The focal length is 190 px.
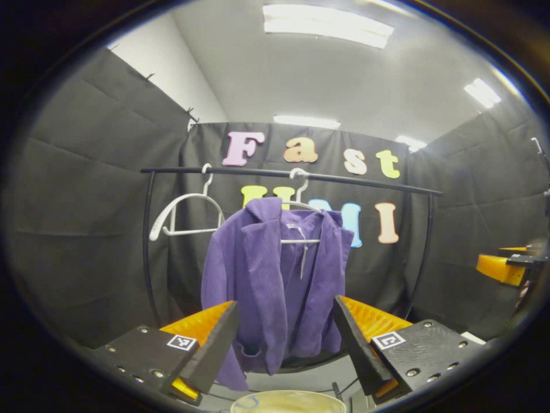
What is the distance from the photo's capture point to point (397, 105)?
1.86 metres

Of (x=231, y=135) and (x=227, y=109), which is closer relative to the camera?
(x=231, y=135)

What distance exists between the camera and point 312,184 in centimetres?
118.7

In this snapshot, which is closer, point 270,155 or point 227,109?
point 270,155

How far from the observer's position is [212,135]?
1.34 m

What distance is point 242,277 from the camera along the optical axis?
337 millimetres

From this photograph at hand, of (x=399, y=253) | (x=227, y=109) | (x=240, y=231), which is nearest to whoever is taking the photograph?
(x=240, y=231)

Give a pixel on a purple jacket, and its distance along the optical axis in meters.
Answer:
(275, 287), 0.322 meters

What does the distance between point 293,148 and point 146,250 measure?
1200 millimetres

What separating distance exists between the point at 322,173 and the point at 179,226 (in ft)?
3.48

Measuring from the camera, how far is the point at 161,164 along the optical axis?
3.516 feet

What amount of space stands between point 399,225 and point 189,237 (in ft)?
4.67

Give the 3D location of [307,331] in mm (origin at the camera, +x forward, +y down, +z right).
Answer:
(459, 461, 105)

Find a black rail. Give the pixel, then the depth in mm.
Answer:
(286, 174), 472 mm

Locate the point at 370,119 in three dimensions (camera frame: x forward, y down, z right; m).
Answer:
(2.425, -1.658, 1.588)

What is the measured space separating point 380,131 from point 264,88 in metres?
2.15

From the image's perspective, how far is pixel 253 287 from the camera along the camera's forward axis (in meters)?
0.31

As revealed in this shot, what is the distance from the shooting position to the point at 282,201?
39.4cm

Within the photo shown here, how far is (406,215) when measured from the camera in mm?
1045

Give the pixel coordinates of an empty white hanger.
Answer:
(183, 215)
